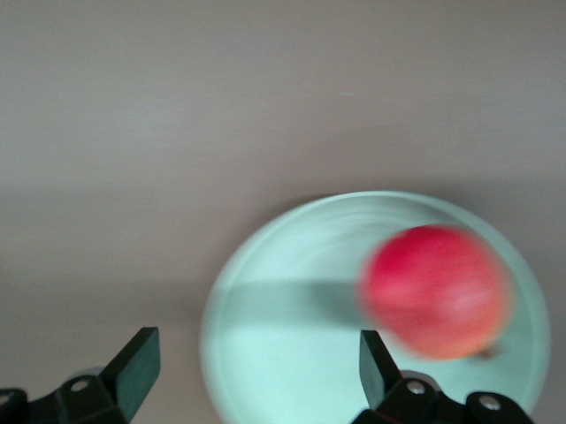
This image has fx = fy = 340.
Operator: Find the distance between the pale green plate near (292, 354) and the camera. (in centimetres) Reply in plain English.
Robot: Judging by eye, the pale green plate near (292, 354) is 25 centimeters from the camera.
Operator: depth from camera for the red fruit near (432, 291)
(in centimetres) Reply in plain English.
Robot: The camera is separated from the red fruit near (432, 291) by 18 centimeters.
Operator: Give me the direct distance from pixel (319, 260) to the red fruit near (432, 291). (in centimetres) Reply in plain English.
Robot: From pixel (319, 260) to the red fruit near (432, 291) it is 8 centimeters.
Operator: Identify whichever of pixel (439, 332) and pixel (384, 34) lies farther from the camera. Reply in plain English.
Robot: Of pixel (439, 332) and pixel (384, 34), the one farther from the camera is pixel (384, 34).
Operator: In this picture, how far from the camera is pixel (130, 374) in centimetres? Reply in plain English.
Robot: The z-distance from the camera to pixel (130, 374) is 12 centimeters.
